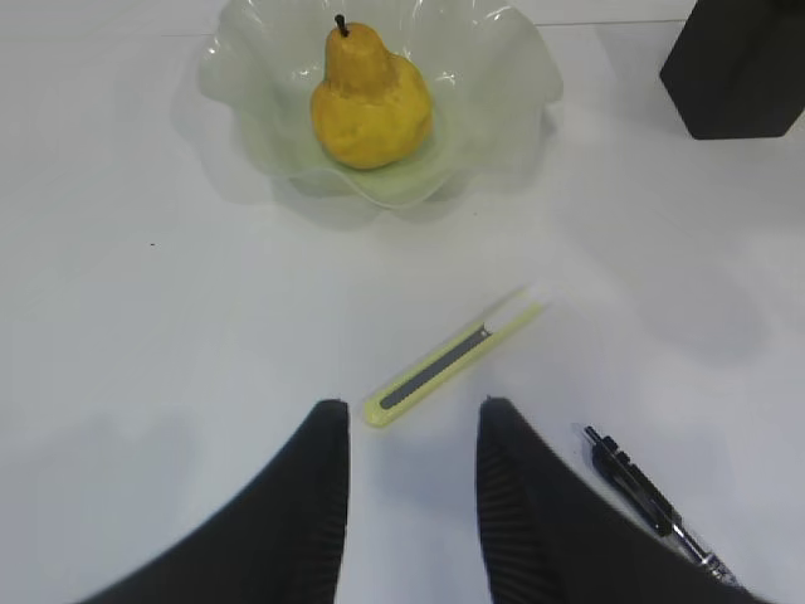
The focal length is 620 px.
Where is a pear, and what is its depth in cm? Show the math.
Location: (367, 98)
Endpoints: (357, 169), (388, 50)
Span in the image = sqrt((388 - 357)**2 + (169 - 50)**2) = 123 px
Actual span ~ 7.2 cm
Distance from the camera = focal length * actual span / span in the image = 620 * 7.2 / 123 = 36.3 cm
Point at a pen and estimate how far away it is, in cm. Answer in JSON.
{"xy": [648, 497], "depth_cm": 29.3}
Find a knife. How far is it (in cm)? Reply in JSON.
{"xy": [454, 360], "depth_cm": 32.5}
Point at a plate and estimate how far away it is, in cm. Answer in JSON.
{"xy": [516, 74], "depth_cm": 40.4}
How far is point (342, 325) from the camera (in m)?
0.340
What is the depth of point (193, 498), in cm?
28.5
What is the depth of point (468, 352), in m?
0.328
